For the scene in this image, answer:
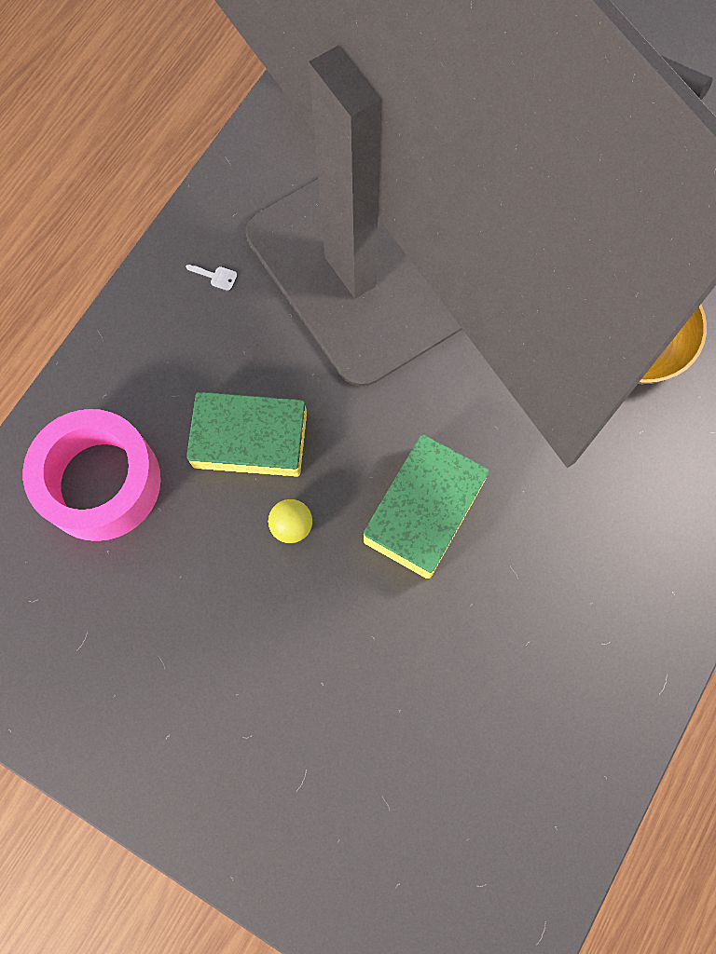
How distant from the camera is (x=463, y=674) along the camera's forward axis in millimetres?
781

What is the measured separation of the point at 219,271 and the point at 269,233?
6.4cm

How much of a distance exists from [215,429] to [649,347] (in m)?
0.438

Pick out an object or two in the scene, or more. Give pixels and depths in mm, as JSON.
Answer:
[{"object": "sponge", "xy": [425, 506], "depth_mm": 783}, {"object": "key", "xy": [217, 277], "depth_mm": 887}]

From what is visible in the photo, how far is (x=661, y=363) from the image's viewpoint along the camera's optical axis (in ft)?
2.794

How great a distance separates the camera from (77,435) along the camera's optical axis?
2.651 feet

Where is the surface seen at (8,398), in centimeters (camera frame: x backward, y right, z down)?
(-183.5, -72.6, -16.4)

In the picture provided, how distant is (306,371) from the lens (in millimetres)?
861

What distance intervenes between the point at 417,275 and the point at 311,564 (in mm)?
306

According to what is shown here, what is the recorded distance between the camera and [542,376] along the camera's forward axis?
0.641 metres

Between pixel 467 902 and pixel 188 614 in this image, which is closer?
pixel 467 902

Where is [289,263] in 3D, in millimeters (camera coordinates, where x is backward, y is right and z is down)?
(-883, -68, -214)

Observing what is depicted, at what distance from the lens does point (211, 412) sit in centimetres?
81.8

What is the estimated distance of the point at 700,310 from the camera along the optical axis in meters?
0.833

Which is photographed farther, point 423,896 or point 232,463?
point 232,463

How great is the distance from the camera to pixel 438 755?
2.501 feet

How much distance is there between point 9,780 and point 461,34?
5.134 feet

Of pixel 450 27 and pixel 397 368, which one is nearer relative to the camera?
pixel 450 27
